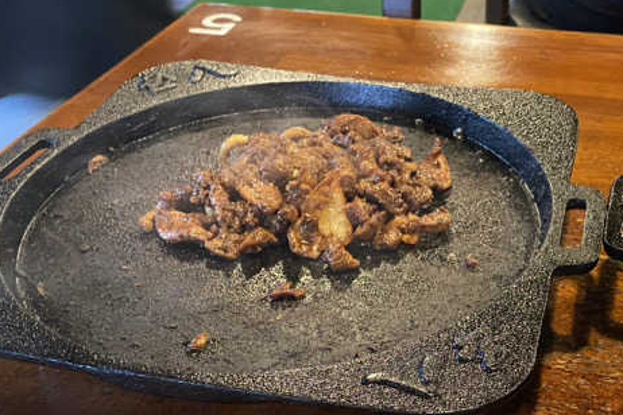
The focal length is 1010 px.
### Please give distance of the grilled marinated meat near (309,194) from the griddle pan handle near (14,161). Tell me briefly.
Just about 13.3 centimeters.

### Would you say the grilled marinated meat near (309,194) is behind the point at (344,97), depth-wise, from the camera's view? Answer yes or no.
No

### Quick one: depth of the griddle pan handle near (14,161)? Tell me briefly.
44.4 centimeters from the camera.

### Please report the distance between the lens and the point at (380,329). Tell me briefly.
Around 38.0 centimeters.

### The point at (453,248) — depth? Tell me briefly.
Estimated at 41.9 centimeters.

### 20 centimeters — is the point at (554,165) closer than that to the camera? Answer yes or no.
No

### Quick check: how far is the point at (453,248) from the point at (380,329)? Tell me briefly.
Around 5.8 centimeters, point to point.

